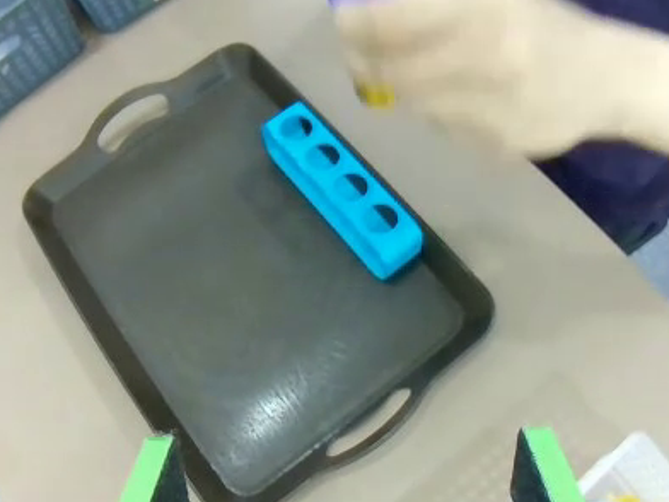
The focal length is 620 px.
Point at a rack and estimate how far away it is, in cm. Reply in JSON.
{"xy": [340, 188], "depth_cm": 50.7}
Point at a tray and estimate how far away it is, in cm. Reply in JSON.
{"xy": [221, 311], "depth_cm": 53.7}
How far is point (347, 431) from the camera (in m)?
0.494
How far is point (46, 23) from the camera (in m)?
0.585
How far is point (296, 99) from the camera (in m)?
0.578
